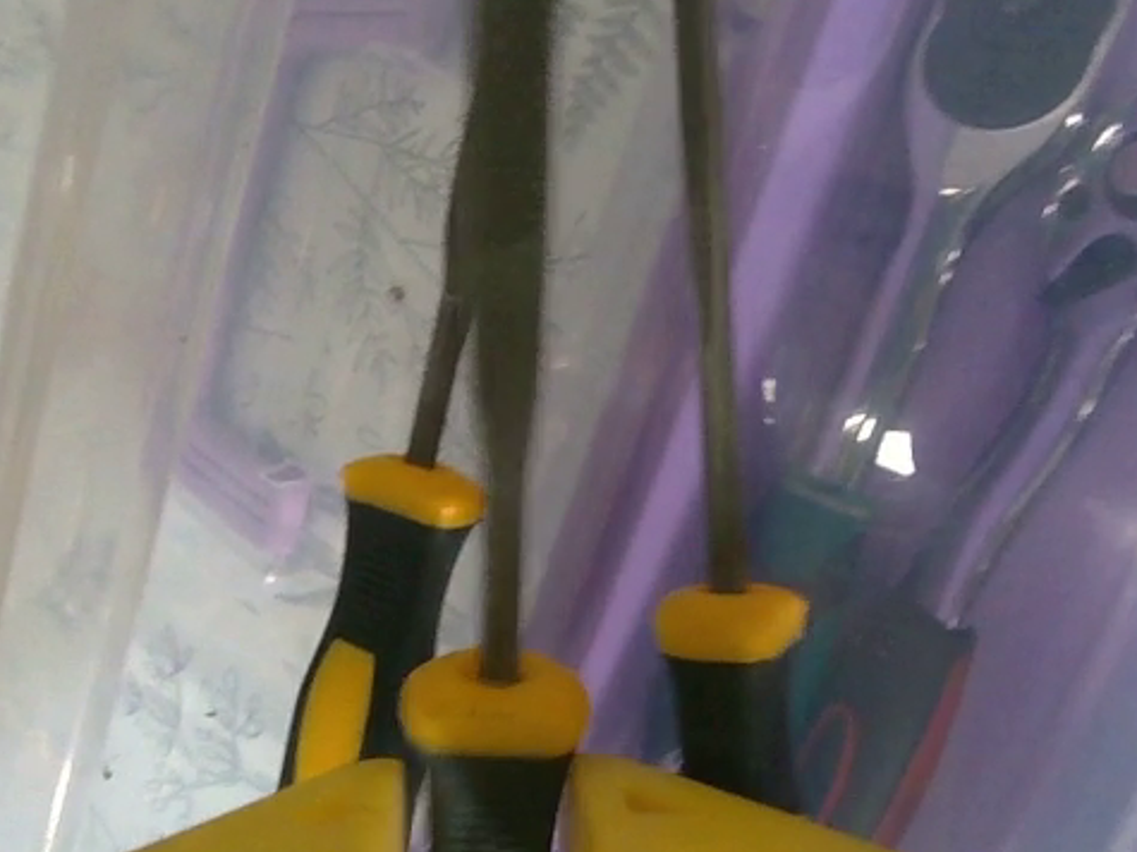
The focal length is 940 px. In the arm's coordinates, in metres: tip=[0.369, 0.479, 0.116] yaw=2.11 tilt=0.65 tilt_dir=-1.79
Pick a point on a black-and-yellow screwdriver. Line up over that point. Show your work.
Black-and-yellow screwdriver: pixel (484, 716)
Spot straight below the gripper: (488, 802)
Gap right in the picture ≈ 0.004 m
Gap up in the picture ≈ 0.011 m
Picture right, in the arm's axes = (cos(yaw), sin(yaw)) = (cos(2.11), sin(2.11)) = (-0.513, 0.858)
Picture up, in the arm's axes = (-sin(yaw), cos(yaw)) = (-0.858, -0.513)
Move = gap right * picture right + gap up * picture up = 0.004 * (-0.513, 0.858) + 0.011 * (-0.858, -0.513) = (-0.011, -0.002) m
Target = tip + move = (0.369, 0.479) + (-0.011, -0.002) = (0.358, 0.477) m
Distance to move = sqrt((-0.011)^2 + (-0.002)^2) = 0.011 m
Lined up to begin with (within 0.02 m)? 0.011 < 0.02, so yes
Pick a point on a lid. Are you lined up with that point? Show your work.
Lid: pixel (15, 427)
Spot straight below the gripper: (488, 802)
Gap right in the picture ≈ -0.204 m
Gap up in the picture ≈ 0.042 m
Picture right, in the arm's axes = (cos(yaw), sin(yaw)) = (cos(2.11), sin(2.11)) = (-0.513, 0.858)
Picture up, in the arm's axes = (-sin(yaw), cos(yaw)) = (-0.858, -0.513)
Move = gap right * picture right + gap up * picture up = -0.204 * (-0.513, 0.858) + 0.042 * (-0.858, -0.513) = (0.069, -0.197) m
Target = tip + move = (0.369, 0.479) + (0.069, -0.197) = (0.438, 0.282) m
Distance to move = sqrt(0.069^2 + (-0.197)^2) = 0.209 m
Lined up (within 0.02 m)? 0.209 >= 0.02, so no
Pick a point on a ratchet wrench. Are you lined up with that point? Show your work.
Ratchet wrench: pixel (999, 41)
Spot straight below the gripper: (488, 802)
Gap right in the picture ≈ 0.047 m
Gap up in the picture ≈ 0.094 m
Picture right, in the arm's axes = (cos(yaw), sin(yaw)) = (cos(2.11), sin(2.11)) = (-0.513, 0.858)
Picture up, in the arm's axes = (-sin(yaw), cos(yaw)) = (-0.858, -0.513)
Move = gap right * picture right + gap up * picture up = 0.047 * (-0.513, 0.858) + 0.094 * (-0.858, -0.513) = (-0.105, -0.008) m
Target = tip + move = (0.369, 0.479) + (-0.105, -0.008) = (0.264, 0.471) m
Distance to move = sqrt((-0.105)^2 + (-0.008)^2) = 0.105 m
Lined up (within 0.02 m)? 0.105 >= 0.02, so no
